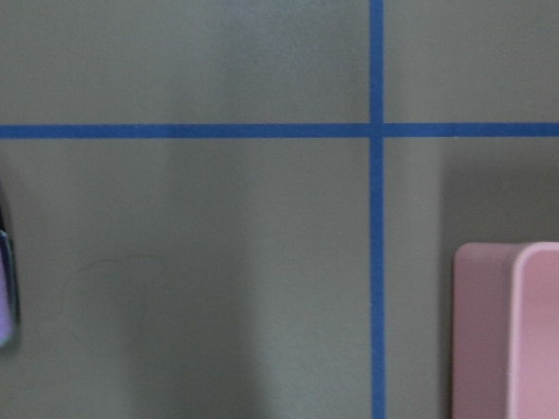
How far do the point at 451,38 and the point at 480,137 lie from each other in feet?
0.240

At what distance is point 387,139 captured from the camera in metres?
0.317

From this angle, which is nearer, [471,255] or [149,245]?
[471,255]

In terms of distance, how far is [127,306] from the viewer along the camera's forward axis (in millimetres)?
322

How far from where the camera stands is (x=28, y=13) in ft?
1.049

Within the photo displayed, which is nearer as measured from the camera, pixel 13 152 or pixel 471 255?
pixel 471 255

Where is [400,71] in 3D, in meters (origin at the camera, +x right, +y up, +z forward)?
(0.086, 0.098, 0.317)

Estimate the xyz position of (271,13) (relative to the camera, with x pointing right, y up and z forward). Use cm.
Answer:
(-0.6, 14.0, 31.7)

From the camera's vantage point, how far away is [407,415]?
0.319 meters

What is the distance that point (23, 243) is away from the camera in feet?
1.063

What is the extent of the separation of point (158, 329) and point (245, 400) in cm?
8.0

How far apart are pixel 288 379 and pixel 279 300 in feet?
0.190

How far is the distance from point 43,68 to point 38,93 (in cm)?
1.9

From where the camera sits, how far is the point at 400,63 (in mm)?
317

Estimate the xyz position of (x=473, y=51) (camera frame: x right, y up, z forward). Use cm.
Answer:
(13.7, 11.2, 31.6)

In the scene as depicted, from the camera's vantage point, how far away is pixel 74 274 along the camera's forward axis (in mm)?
323

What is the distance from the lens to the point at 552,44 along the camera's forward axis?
1.034 ft

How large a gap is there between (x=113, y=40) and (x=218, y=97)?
0.086 m

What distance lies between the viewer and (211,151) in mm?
319

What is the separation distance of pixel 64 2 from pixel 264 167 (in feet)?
0.616
